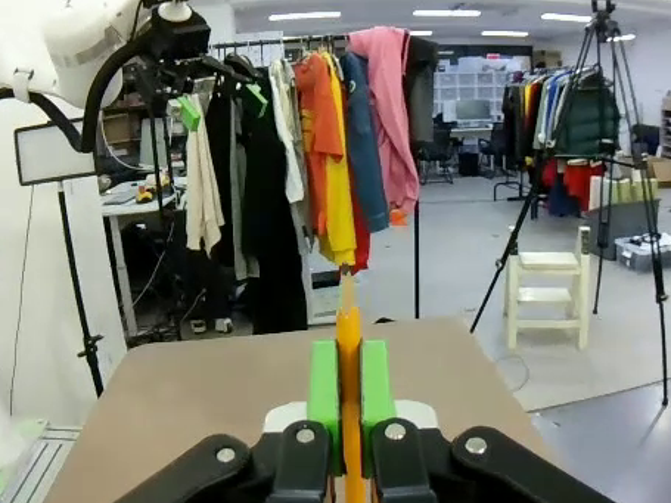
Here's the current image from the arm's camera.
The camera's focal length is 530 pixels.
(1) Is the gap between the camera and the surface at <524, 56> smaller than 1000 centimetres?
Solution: Yes
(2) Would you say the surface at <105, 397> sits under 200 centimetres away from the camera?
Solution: Yes
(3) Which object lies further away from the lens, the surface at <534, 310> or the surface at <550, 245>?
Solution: The surface at <550, 245>
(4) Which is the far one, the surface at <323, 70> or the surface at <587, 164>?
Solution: The surface at <587, 164>
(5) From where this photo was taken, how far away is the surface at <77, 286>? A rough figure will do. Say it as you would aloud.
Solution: One hundred eleven centimetres
